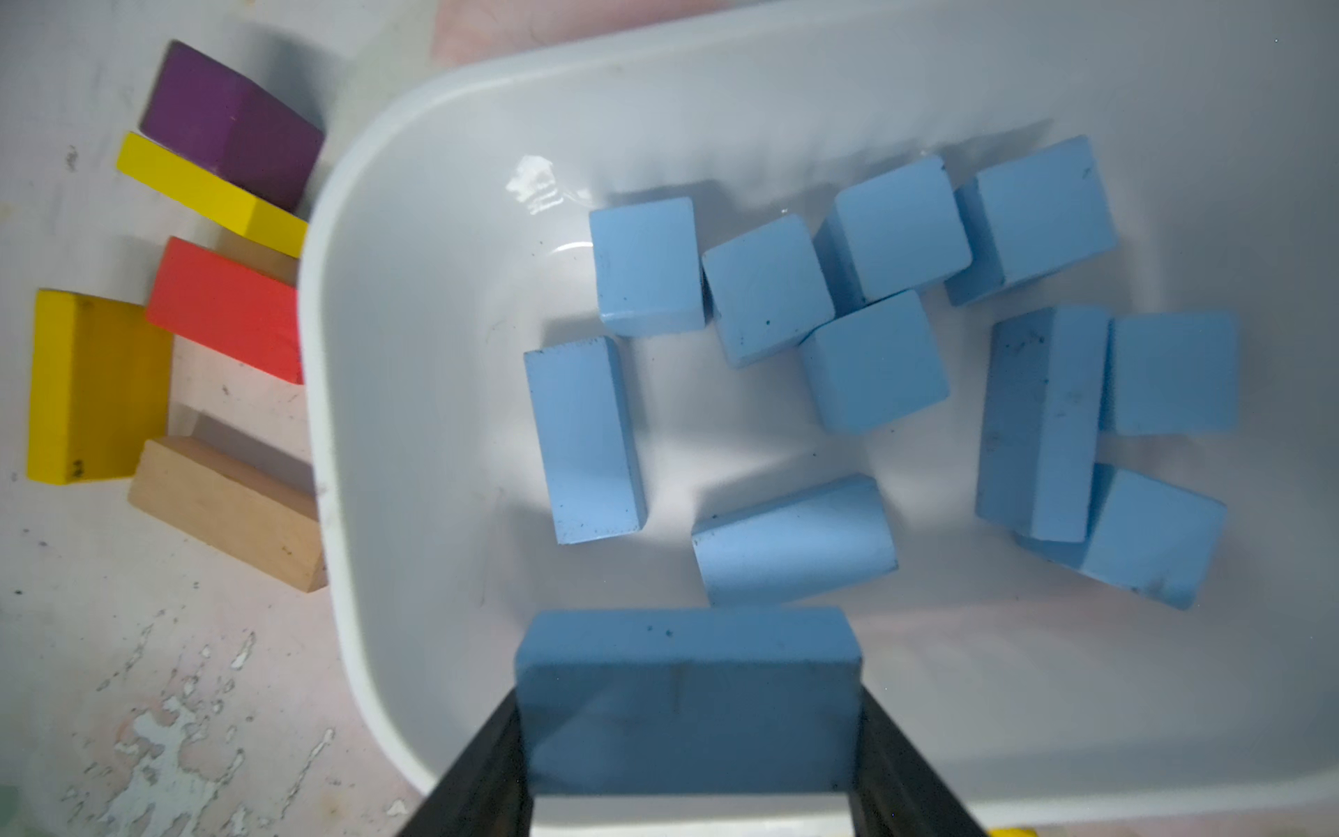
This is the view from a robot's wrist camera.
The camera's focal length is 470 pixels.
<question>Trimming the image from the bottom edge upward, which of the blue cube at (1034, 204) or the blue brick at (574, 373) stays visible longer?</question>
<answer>the blue cube</answer>
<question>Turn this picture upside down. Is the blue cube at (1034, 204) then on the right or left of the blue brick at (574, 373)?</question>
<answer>left</answer>
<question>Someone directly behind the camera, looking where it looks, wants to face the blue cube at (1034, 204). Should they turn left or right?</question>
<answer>right</answer>
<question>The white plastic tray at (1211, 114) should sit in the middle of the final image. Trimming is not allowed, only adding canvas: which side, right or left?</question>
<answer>right</answer>
